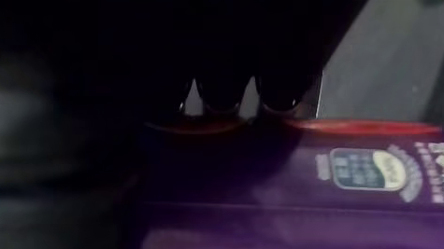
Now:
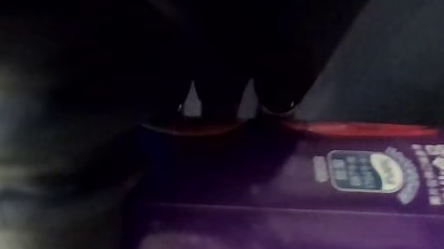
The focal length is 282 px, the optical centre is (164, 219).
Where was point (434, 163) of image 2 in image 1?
moved
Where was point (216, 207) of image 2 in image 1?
moved
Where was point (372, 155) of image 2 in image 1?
moved
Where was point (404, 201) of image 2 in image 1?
moved
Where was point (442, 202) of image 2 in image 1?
moved
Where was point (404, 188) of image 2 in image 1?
moved
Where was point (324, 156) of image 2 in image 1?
moved
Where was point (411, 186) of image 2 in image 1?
moved
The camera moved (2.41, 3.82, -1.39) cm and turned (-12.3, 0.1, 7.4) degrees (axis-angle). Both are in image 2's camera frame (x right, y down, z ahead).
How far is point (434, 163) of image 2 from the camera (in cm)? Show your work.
Match in image 1: it moved, so can't triangulate
Depth: about 7.6 cm
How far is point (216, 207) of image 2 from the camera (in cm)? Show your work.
Match in image 1: it moved, so can't triangulate
Depth: about 7.2 cm
